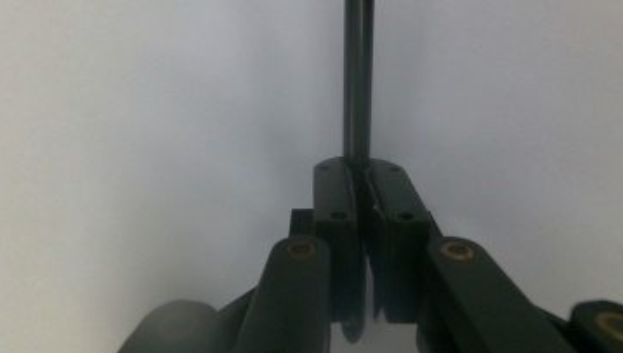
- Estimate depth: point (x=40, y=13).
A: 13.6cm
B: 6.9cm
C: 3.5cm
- A
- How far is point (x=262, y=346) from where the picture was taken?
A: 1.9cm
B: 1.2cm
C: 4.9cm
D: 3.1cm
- C
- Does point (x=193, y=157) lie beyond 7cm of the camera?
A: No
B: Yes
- B
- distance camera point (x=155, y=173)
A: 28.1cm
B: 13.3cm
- B
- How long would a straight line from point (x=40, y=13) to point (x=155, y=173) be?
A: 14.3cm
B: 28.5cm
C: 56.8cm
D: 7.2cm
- D
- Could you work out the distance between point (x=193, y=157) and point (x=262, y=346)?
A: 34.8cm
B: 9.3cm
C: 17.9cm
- B
